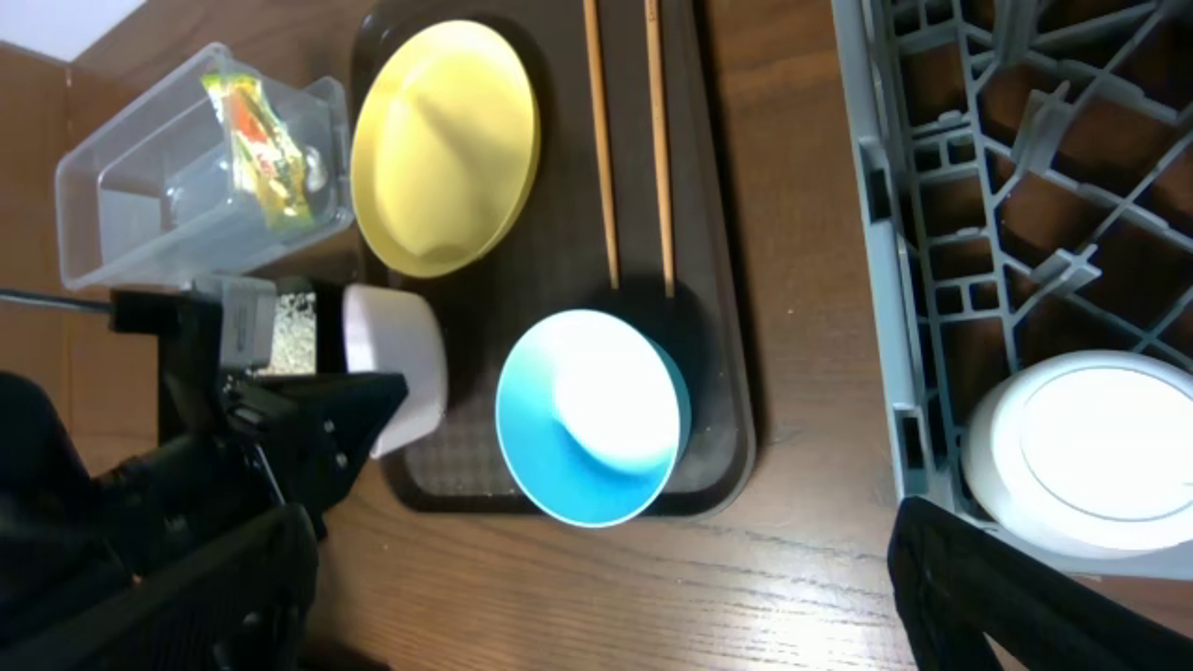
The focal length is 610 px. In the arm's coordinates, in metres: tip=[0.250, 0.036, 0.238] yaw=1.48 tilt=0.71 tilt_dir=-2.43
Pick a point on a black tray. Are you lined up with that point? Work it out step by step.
Black tray: pixel (541, 276)
Going straight down, the gripper lands at: (850, 419)
Error right in the image ≈ -0.191 m
Error up in the image ≈ 0.085 m
Image right, in the arm's axes = (cos(yaw), sin(yaw)) = (cos(1.48), sin(1.48)) = (0.091, 0.996)
Image up, in the arm's axes = (-sin(yaw), cos(yaw)) = (-0.996, 0.091)
Move = error right * image right + error up * image up = -0.191 * (0.091, 0.996) + 0.085 * (-0.996, 0.091) = (-0.102, -0.183) m
New position = tip + move = (0.250, 0.036) + (-0.102, -0.183) = (0.148, -0.147) m
Length of the move = sqrt((-0.102)^2 + (-0.183)^2) = 0.210 m
Lined up (within 0.02 m)? 0.210 >= 0.02, so no
